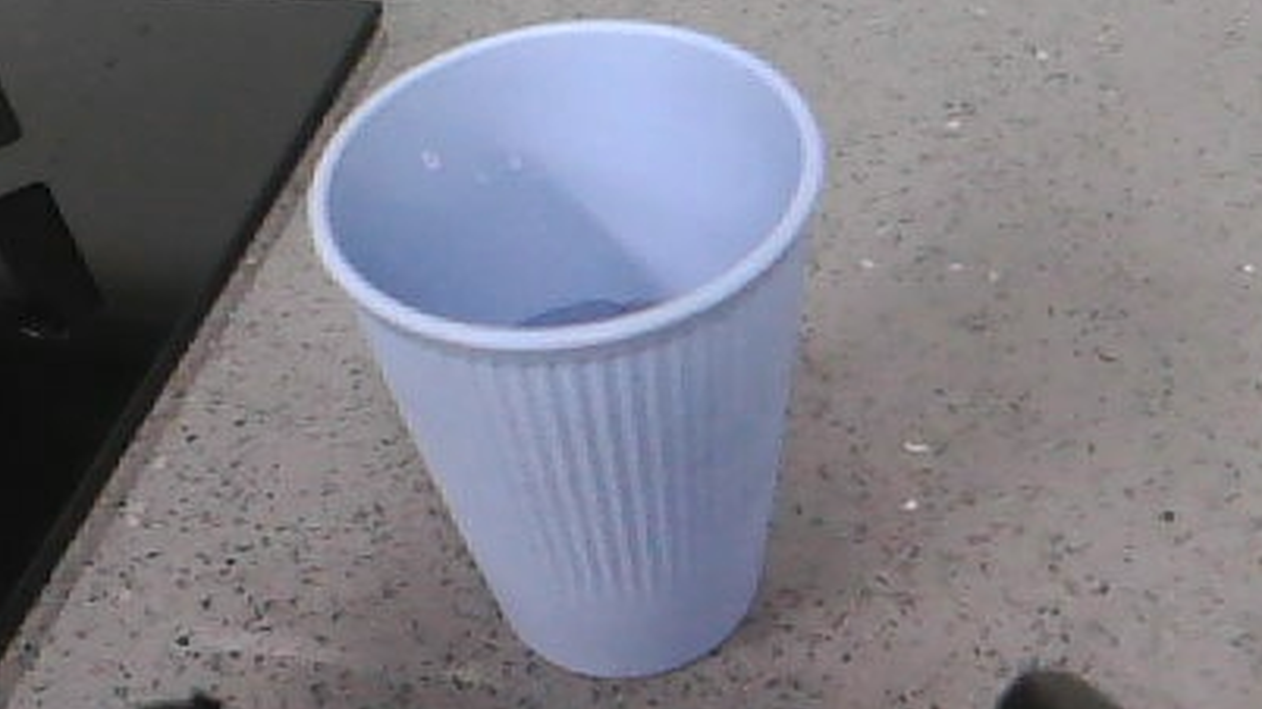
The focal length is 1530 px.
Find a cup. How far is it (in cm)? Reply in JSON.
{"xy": [576, 337], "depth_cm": 21.8}
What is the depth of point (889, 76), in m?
0.43
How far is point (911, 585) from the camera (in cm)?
31.0
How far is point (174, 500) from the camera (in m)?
0.35
